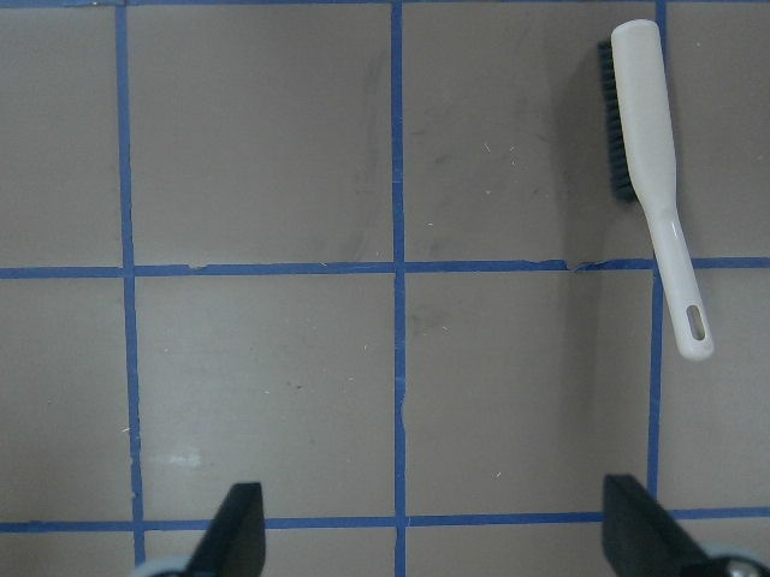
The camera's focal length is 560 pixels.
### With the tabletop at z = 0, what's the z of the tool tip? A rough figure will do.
I'd estimate 35 centimetres.

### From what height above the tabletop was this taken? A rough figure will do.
It's 51 centimetres up.

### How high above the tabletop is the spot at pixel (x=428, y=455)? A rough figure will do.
It's 0 centimetres up.

